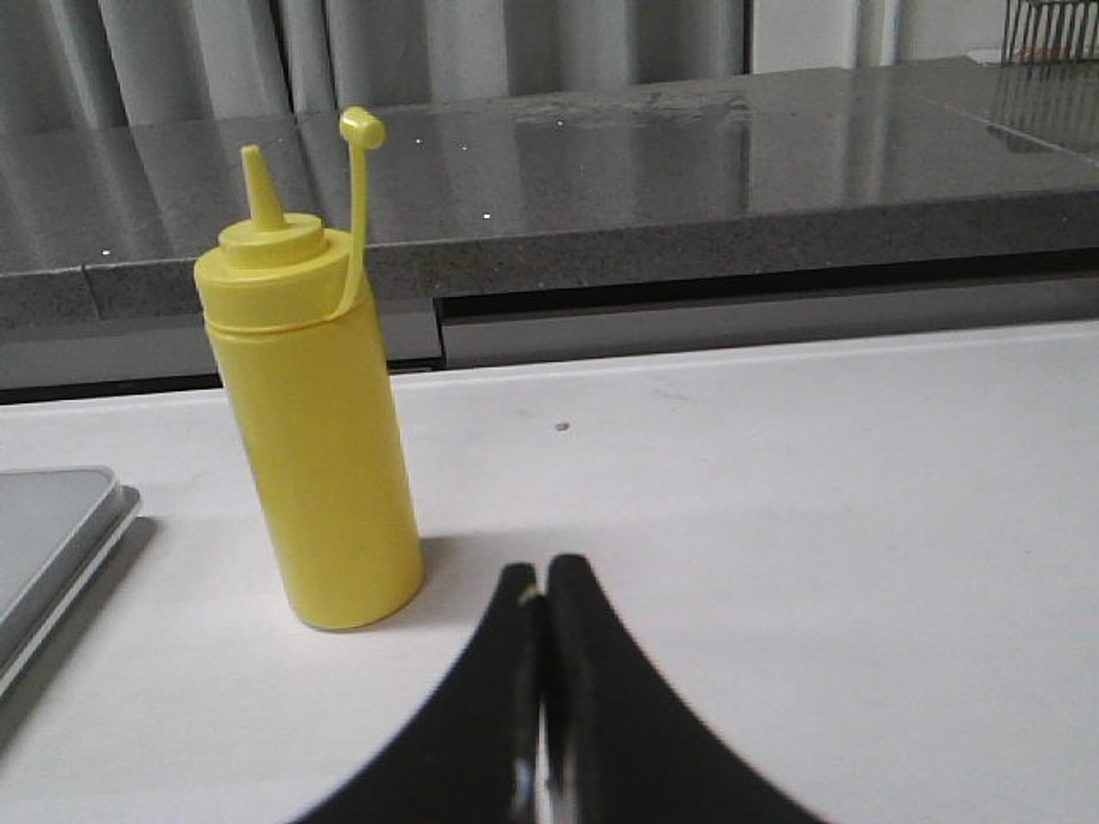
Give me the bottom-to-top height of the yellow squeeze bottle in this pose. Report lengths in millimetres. 183
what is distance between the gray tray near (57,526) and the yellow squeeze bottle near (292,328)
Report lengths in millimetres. 188
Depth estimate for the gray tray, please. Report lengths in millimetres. 400
